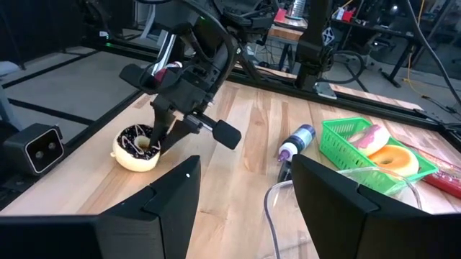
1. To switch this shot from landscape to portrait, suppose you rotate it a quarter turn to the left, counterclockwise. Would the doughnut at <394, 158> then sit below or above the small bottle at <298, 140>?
Above
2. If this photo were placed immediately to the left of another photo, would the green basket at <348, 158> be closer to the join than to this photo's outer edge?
Yes
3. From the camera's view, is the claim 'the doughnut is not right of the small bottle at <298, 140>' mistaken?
Yes
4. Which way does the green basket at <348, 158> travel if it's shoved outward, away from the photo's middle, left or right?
Right
